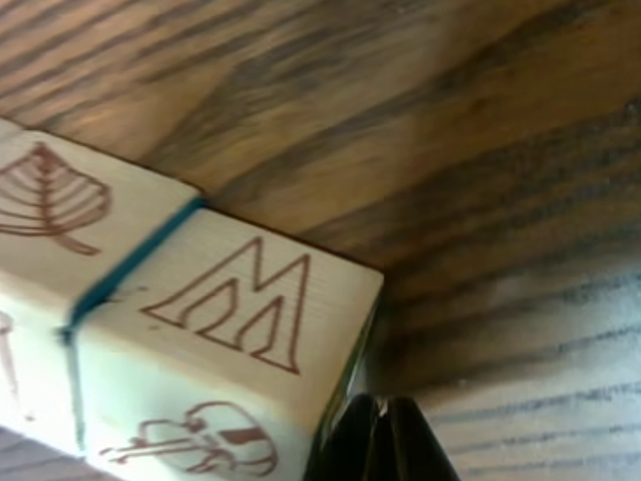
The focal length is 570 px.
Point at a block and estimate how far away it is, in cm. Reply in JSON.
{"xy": [217, 347], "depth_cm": 7.0}
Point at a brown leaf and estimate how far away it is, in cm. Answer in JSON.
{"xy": [37, 199], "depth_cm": 7.9}
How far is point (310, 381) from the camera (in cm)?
7.0
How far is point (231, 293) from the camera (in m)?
0.077
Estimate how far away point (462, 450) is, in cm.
10.3
